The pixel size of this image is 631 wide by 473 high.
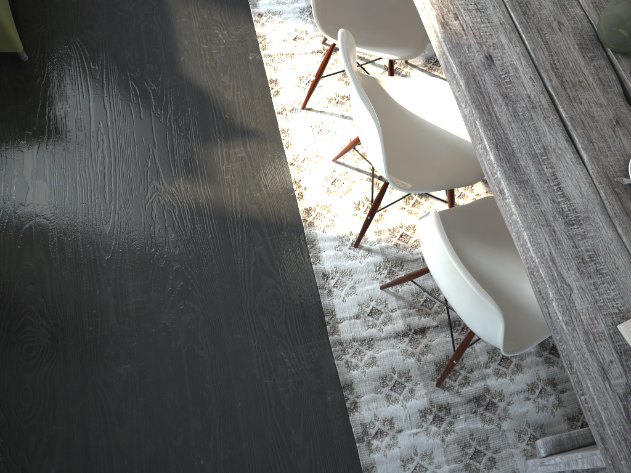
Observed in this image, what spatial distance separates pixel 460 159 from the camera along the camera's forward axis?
176cm

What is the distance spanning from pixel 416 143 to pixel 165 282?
995mm

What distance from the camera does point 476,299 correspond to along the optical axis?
1.28m

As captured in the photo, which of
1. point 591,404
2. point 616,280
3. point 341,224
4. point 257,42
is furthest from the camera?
point 257,42

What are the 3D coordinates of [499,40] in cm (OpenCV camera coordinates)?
(50, -54, 150)

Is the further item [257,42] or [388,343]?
[257,42]

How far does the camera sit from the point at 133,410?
5.74 ft

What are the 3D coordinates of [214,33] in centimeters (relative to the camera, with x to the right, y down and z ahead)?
(-46, -92, 247)

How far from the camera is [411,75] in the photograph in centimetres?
244

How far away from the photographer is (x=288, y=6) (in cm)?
256

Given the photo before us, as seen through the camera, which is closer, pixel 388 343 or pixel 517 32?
pixel 517 32

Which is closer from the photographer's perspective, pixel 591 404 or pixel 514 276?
pixel 591 404

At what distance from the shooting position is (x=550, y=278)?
3.93ft

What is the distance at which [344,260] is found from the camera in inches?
79.9

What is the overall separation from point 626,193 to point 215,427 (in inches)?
53.4

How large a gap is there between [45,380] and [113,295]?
34 centimetres

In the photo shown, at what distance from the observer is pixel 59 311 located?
73.6 inches

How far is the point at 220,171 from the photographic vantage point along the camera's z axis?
7.09ft

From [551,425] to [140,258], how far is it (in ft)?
5.04

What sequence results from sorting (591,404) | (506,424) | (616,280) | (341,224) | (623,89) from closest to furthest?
(591,404)
(616,280)
(623,89)
(506,424)
(341,224)

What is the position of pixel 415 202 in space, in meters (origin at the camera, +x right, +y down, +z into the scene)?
(0.39, -0.13, 2.16)

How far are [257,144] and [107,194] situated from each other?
613 millimetres

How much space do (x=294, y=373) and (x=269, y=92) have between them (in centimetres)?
120
